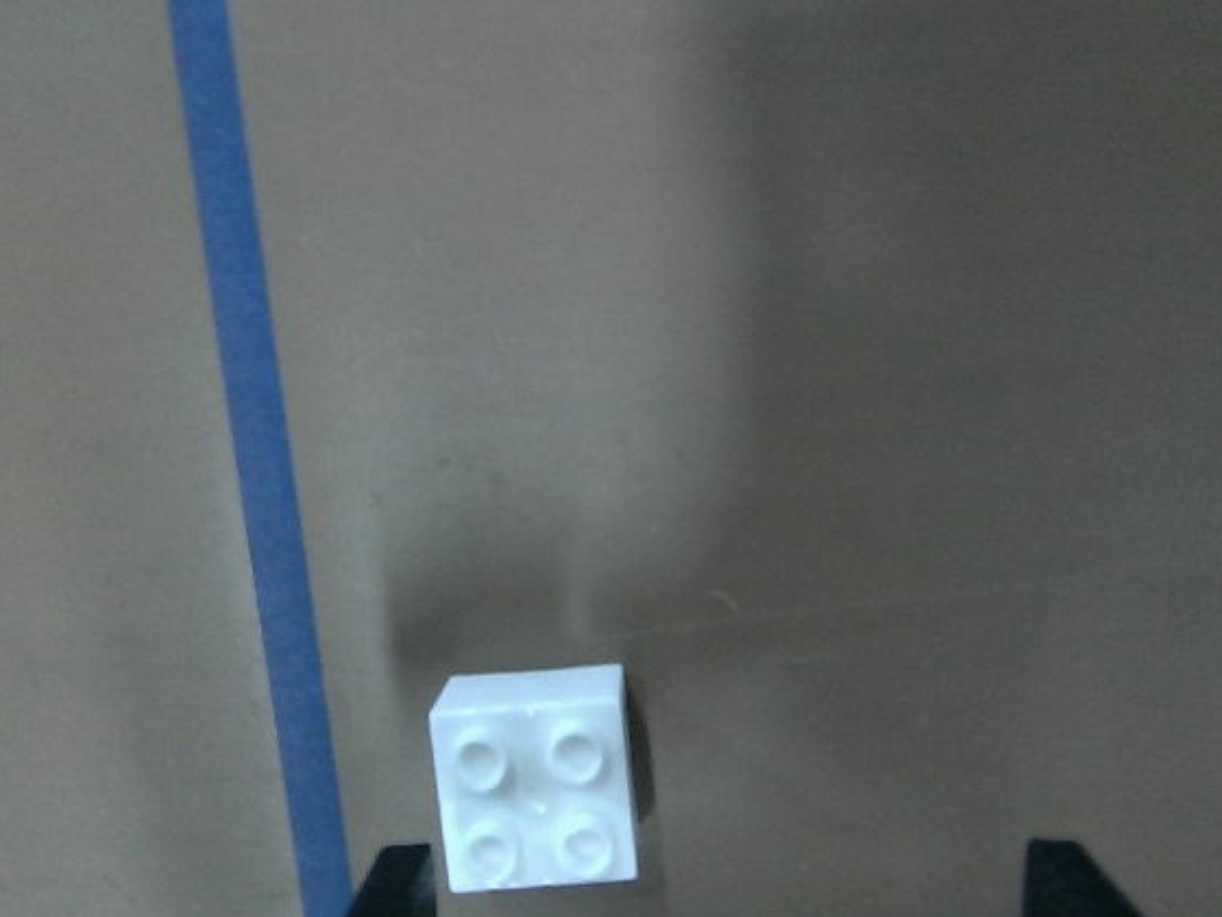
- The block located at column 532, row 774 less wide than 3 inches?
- Yep.
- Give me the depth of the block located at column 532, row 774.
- The block located at column 532, row 774 sits about 6 inches away.
